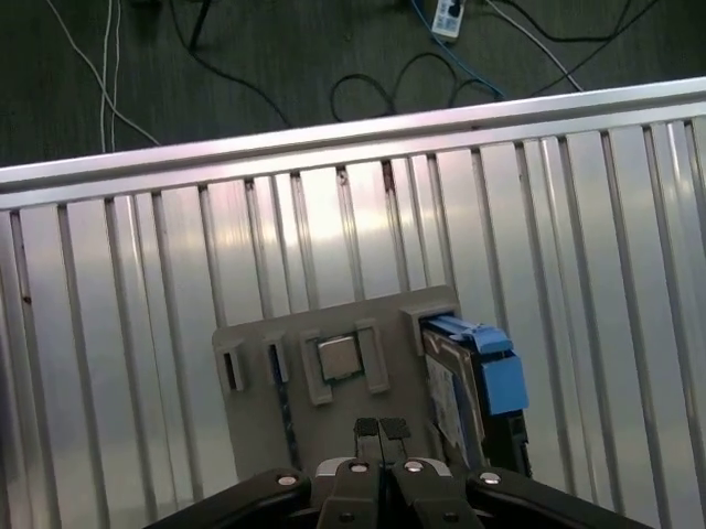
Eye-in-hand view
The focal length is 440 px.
distance camera to the holder @ (253, 408): 363 mm.
measured distance the small silver chip @ (338, 358) to the disk @ (455, 388): 120 mm.
the disk @ (455, 388) depth: 262 mm.
the small silver chip @ (338, 358) camera distance: 357 mm.
viewer distance to the spot at pixel (436, 22): 1233 mm.
